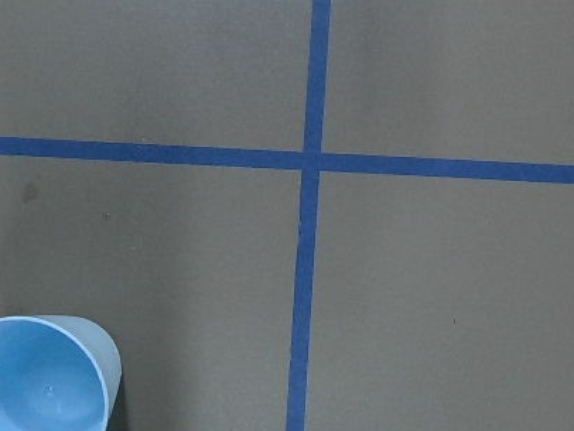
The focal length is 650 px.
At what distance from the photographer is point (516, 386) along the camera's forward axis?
366mm

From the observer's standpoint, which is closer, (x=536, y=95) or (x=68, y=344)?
(x=68, y=344)

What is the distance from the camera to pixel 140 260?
13.99 inches

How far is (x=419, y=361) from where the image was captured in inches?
14.31

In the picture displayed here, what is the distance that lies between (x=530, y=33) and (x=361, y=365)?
202mm

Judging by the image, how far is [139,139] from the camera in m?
0.356

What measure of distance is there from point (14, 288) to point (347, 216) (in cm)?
18.9

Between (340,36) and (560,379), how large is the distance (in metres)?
0.223

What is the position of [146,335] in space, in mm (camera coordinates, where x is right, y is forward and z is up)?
(-78, 355, -67)

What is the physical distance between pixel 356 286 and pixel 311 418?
0.078 m

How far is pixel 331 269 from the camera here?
14.24 inches

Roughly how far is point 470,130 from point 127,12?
19.8 centimetres

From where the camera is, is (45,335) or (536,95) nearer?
(45,335)

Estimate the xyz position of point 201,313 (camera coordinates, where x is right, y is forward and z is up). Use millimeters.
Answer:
(-47, 357, -54)

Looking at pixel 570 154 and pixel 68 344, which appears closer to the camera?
pixel 68 344

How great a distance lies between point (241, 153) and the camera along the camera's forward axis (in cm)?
36.0

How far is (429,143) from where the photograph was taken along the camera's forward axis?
14.43 inches

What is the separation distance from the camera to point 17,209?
0.351 m

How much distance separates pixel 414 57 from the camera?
367 millimetres

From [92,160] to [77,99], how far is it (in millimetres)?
35

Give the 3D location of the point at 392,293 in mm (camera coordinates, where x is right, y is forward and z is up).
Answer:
(57, 363, -43)
